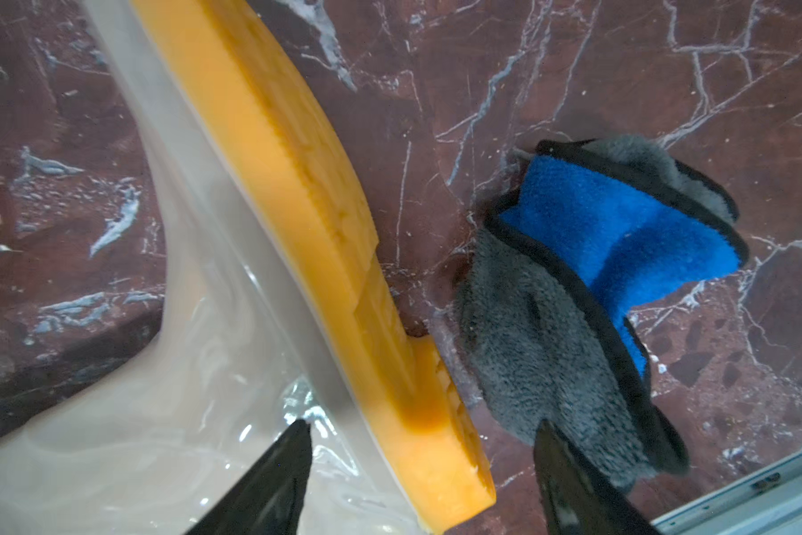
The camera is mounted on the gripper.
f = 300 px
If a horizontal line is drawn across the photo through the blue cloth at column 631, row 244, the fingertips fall below it.
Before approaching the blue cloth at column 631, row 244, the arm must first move 0.089 metres right and 0.037 metres up.
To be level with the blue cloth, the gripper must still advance 0.057 metres.
